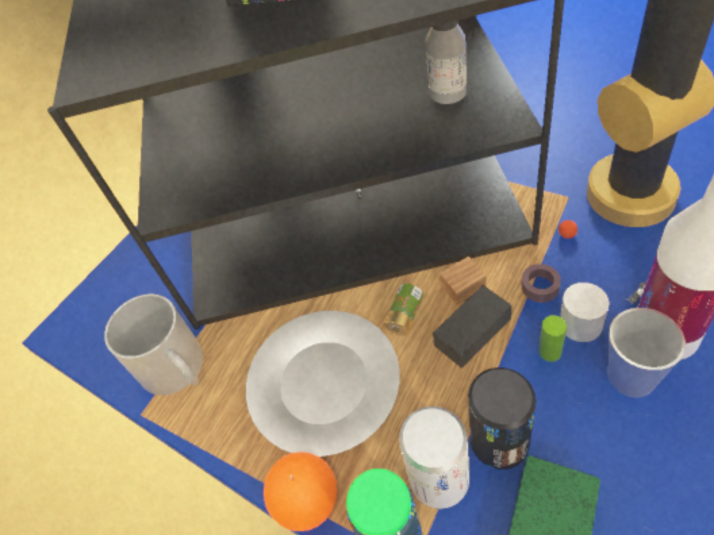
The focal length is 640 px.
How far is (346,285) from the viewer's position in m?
0.89

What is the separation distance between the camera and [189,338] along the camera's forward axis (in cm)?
82.9

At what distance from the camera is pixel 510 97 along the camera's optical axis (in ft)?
2.55

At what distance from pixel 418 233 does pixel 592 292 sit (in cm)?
25.4

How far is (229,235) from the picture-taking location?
972mm

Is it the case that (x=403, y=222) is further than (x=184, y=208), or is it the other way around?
(x=403, y=222)

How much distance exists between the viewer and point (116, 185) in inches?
85.45

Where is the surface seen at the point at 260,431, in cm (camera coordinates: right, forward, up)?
(-11.7, 78.2, -19.6)

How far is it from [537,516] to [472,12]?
0.50 meters

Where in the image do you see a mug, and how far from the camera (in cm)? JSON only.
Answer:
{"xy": [144, 334], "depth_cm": 86.6}

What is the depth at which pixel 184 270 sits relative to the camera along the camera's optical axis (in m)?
0.96

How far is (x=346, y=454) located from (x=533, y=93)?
678mm

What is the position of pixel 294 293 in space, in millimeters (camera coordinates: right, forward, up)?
(-88, 892, -36)

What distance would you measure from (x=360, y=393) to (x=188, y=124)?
16.39 inches

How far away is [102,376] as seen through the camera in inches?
34.56

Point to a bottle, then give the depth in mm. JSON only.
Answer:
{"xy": [446, 62], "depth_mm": 737}

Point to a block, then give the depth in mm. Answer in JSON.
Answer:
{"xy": [472, 326], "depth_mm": 796}

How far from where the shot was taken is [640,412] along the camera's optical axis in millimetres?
744

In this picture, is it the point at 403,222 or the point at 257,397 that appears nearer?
the point at 257,397
